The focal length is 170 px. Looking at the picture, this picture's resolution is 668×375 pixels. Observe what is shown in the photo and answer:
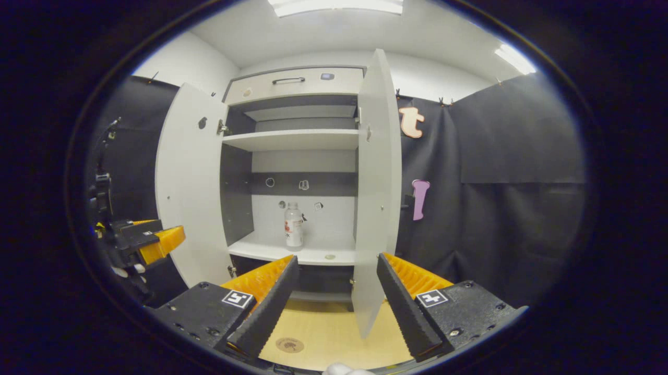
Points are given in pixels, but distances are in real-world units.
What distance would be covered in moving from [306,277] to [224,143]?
718 millimetres

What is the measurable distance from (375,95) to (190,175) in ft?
1.649

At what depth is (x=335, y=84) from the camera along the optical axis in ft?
1.537

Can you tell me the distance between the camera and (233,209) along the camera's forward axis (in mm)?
560

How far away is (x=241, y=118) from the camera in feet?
1.815

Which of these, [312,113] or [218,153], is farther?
[312,113]

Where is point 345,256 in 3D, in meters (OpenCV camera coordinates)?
(0.043, 0.261, 0.547)

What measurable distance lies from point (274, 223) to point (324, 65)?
812 mm

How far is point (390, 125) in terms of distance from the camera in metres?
0.219

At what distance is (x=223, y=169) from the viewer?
19.21 inches

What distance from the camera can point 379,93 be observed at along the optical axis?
246 mm

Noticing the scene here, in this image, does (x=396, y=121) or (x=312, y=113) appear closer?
(x=396, y=121)

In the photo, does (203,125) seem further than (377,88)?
Yes

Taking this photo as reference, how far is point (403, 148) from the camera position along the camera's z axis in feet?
3.284

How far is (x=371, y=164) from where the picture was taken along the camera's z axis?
0.344 meters

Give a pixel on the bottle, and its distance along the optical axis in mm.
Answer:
(293, 225), 581 mm

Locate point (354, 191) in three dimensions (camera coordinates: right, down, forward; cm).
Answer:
(9.5, 0.1, 74.9)

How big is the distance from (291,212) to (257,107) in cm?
48.4
